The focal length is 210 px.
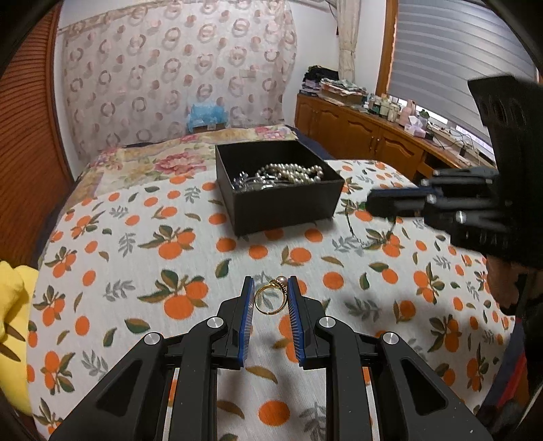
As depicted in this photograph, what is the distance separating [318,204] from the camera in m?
0.234

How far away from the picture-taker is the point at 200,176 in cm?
30.4

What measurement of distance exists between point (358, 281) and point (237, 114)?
2.093m

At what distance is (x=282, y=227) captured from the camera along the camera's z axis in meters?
0.241

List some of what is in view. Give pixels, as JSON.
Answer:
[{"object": "gold ring", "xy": [268, 297]}]

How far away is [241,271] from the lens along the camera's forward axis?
0.632 ft

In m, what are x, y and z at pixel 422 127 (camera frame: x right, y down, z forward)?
(1.075, -0.742, 1.062)

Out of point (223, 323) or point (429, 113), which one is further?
point (429, 113)

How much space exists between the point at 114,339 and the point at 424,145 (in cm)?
149.4

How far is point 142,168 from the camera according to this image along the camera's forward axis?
924 mm

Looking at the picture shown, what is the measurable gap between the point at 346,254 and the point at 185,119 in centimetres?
204.3

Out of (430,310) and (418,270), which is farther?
(418,270)

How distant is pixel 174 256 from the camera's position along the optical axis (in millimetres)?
196

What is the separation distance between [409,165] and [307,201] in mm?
1297

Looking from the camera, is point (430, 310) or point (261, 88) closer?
point (430, 310)

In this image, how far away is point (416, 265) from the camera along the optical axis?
213 mm

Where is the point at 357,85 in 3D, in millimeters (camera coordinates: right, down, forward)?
(882, -1491, 1620)

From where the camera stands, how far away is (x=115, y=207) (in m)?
0.240
